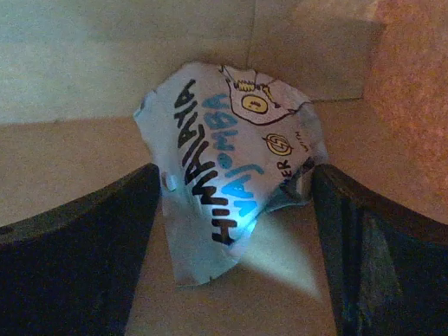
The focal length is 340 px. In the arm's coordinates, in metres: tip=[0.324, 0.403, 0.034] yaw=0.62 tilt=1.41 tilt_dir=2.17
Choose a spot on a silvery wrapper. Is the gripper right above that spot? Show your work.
Silvery wrapper: pixel (223, 184)
Going straight down, the gripper lands at: (234, 180)
Gap right in the picture ≈ -0.008 m
Gap up in the picture ≈ -0.019 m
Picture right, in the arm's axes = (cos(yaw), sin(yaw)) = (cos(0.62), sin(0.62)) = (0.814, 0.581)
Picture up, in the arm's axes = (-sin(yaw), cos(yaw)) = (-0.581, 0.814)
Move = gap right · picture right + gap up · picture up = -0.008 · (0.814, 0.581) + (-0.019) · (-0.581, 0.814) = (0.005, -0.020) m
New position = tip + move = (0.324, 0.403) + (0.005, -0.020) = (0.329, 0.383) m
Distance to move = √(0.005² + (-0.020)²) = 0.021 m
Lined up (within 0.02 m)? 0.021 ≥ 0.02, so no
